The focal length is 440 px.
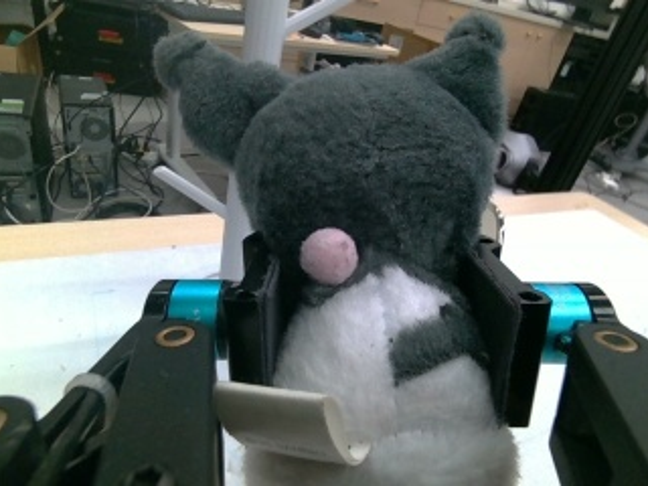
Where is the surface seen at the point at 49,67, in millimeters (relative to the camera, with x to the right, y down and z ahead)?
(-1420, -907, 2256)

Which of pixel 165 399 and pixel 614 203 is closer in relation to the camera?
pixel 165 399

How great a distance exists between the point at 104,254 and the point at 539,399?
338 mm

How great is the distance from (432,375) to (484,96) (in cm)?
5.7

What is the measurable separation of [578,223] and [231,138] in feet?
1.981

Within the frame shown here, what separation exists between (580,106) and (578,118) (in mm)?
36

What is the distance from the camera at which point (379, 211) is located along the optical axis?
78 millimetres

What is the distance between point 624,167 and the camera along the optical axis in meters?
3.201

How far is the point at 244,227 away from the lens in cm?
27.2

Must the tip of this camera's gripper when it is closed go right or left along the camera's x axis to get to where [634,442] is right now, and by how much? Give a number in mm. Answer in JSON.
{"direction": "right", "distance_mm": 25}

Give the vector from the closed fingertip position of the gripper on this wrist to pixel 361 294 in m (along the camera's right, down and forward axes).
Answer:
(-0.003, 0.002, -0.036)

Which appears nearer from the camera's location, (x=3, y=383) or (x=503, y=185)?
(x=3, y=383)

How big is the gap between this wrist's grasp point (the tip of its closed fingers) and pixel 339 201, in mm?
39

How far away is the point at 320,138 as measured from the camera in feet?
0.254

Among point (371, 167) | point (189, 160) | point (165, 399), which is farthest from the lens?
point (189, 160)

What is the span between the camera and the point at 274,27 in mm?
206

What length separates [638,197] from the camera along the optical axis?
108.90 inches

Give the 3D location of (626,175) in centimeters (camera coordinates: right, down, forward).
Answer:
(217.0, -48.7, 312.8)

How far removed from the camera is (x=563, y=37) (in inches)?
124.24

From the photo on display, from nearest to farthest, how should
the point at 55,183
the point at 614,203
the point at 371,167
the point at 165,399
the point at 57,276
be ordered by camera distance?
the point at 165,399 < the point at 371,167 < the point at 57,276 < the point at 55,183 < the point at 614,203

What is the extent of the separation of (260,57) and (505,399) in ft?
0.621

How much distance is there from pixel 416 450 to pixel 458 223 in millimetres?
40

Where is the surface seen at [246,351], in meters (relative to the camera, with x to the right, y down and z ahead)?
(-0.014, 0.019, 0.077)

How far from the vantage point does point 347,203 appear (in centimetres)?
7.8

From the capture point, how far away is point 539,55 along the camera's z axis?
3.150 meters

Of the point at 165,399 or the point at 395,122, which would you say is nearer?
the point at 165,399

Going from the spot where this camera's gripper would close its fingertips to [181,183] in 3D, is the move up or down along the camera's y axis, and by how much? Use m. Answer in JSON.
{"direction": "up", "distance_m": 0.041}
